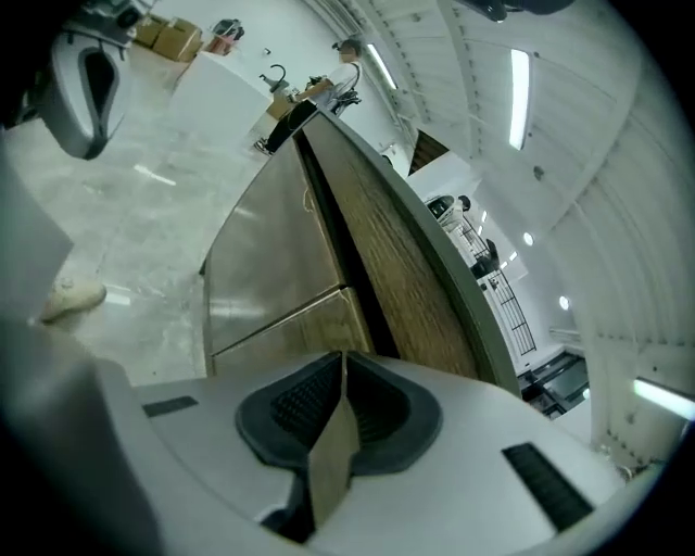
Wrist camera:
[request] Hey, which is nearer the camera, the spot at [337, 158] or the spot at [414, 258]?
[reply] the spot at [414, 258]
[request] I need to know: is the spot at [424, 352] nearer the camera than the spot at [263, 308] is?
[reply] yes
[request] Let me know whether the spot at [413, 209] is farther from the camera than 0.2 meters.
[reply] no
[request] What is the distance between the spot at [228, 143] and the spot at [337, 158], measured point to point in metres?
[reply] 1.611 meters
[request] Report the depth difference of the spot at [228, 143] with respect to the spot at [366, 337]. (in metres)
[reply] 0.883 meters
